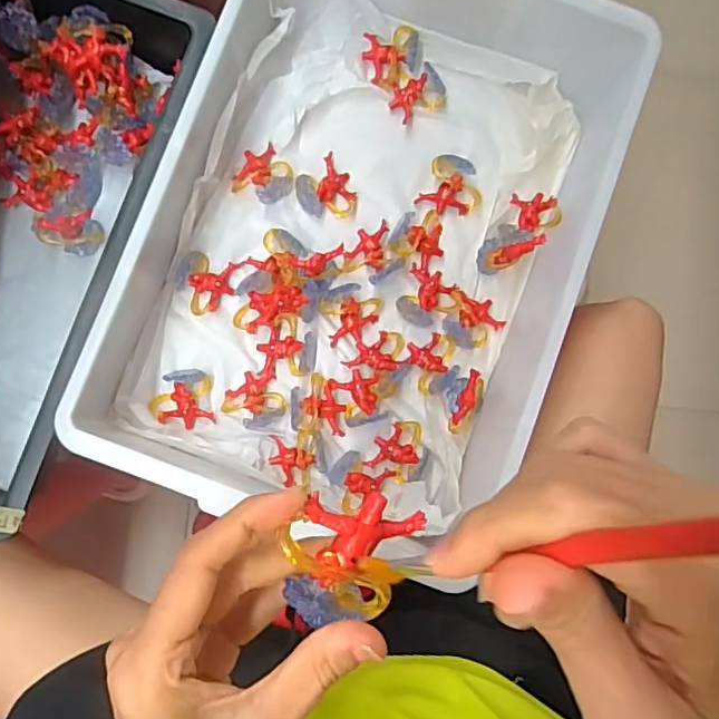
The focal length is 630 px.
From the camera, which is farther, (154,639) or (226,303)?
(226,303)

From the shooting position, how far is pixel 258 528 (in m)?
0.214

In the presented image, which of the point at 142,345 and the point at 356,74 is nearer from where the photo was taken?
the point at 142,345

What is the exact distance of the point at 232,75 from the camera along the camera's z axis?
54.8 cm

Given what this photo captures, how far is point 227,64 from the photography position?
0.534 meters

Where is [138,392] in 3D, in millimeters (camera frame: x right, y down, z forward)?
(-195, 30, 543)

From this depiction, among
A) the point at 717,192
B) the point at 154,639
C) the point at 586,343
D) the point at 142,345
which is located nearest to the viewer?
the point at 154,639

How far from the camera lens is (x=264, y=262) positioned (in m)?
0.580

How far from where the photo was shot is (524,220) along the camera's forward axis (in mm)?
601

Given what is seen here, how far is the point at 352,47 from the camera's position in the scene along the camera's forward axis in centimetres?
62.7

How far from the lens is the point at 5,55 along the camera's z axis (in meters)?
0.546

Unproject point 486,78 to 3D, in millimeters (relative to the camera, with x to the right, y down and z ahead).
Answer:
(120, -269, 627)

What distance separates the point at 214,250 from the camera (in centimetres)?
58.2

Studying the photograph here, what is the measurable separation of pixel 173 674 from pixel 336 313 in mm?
422

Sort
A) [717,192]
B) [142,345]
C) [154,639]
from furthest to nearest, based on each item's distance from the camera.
[717,192], [142,345], [154,639]

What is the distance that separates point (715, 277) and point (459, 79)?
85.0 centimetres

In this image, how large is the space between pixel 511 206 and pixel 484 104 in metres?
0.105

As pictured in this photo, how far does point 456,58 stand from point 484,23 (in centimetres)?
4.0

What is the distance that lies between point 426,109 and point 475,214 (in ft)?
0.373

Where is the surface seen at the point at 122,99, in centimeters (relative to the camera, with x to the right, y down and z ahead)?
(-21.0, -22.8, 55.1)

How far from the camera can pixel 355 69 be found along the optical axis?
621mm

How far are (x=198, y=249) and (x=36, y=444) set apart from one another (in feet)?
0.743

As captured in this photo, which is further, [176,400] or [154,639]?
[176,400]
